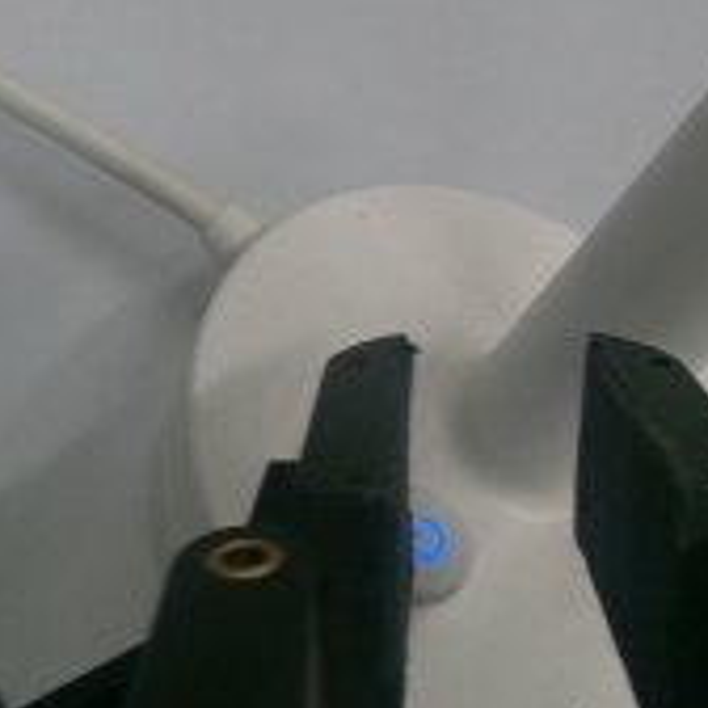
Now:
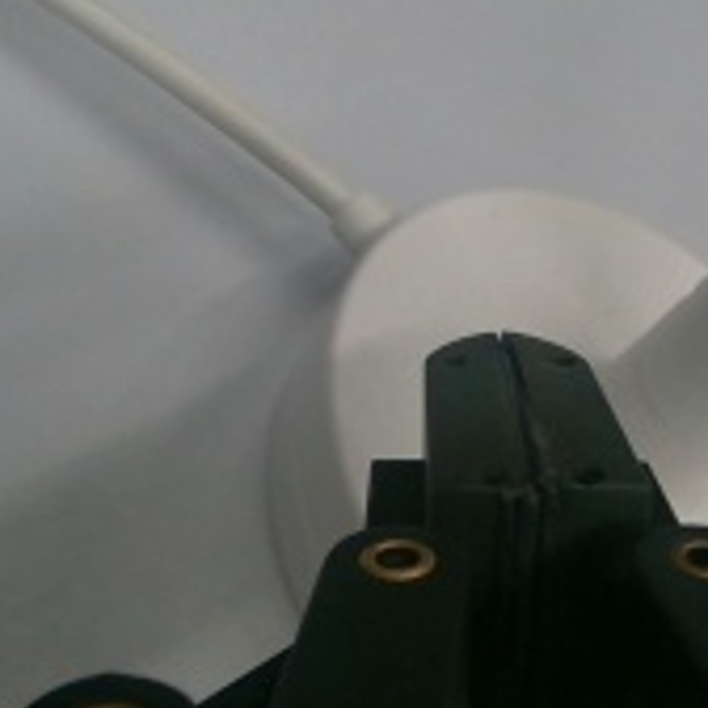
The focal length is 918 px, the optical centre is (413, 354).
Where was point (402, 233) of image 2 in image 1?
[269, 241]
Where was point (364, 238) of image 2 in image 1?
[232, 250]
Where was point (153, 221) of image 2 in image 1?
[20, 253]
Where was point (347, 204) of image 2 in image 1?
[213, 217]
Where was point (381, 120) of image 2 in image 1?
[261, 122]
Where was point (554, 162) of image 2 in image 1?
[446, 146]
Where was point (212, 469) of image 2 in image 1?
[97, 503]
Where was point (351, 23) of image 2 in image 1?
[224, 25]
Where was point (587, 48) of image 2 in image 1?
[476, 26]
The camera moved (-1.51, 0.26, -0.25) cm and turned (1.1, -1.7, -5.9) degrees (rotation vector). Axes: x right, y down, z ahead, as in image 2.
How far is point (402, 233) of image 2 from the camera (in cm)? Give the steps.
Same point in image 1: (269, 241)
Lens distortion: small
Without the rotation = (269, 241) rotated by (-1.1, 1.7, 5.9) degrees = (308, 247)
Disparity in x = 308 − 402 = -94 px
Pixels from centre = 308 − 413 = -105 px
Depth = (focal length × move right − pixels from centre × move ahead) ÷ disparity = (918 × (-1.51) − (-105) × (-0.25)) ÷ (-94) = (-1386.18 − 26.25) ÷ (-94) = -1412.43 ÷ (-94) = 15.0 cm
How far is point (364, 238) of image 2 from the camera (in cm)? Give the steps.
Same point in image 1: (232, 250)
Lens distortion: small
Without the rotation = (232, 250) rotated by (-1.1, 1.7, 5.9) degrees = (271, 252)
Disparity in x = 271 − 364 = -93 px
Pixels from centre = 271 − 413 = -142 px
Depth = (focal length × move right − pixels from centre × move ahead) ÷ disparity = (918 × (-1.51) − (-142) × (-0.25)) ÷ (-93) = (-1386.18 − 35.5) ÷ (-93) = -1421.68 ÷ (-93) = 15.3 cm
